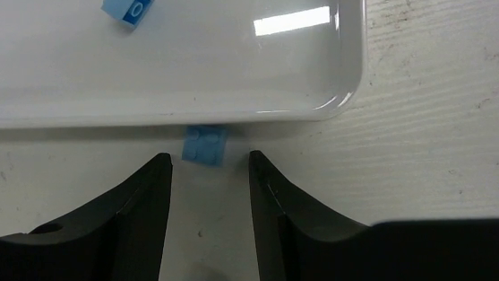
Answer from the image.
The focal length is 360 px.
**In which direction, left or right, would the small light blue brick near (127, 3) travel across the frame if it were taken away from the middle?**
left

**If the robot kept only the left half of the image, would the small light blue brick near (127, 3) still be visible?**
yes

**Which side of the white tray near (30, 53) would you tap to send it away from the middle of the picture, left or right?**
right

